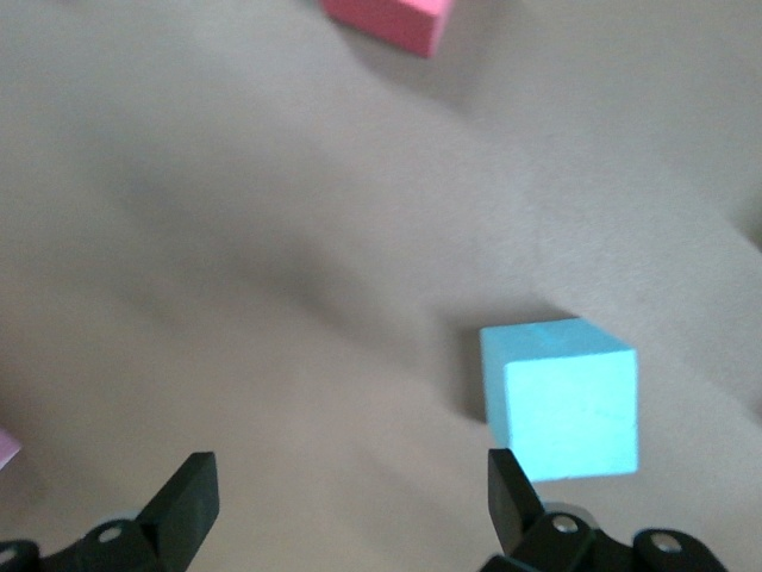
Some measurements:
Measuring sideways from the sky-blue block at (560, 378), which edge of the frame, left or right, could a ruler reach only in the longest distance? left
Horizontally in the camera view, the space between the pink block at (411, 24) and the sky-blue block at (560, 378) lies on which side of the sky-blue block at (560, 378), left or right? left
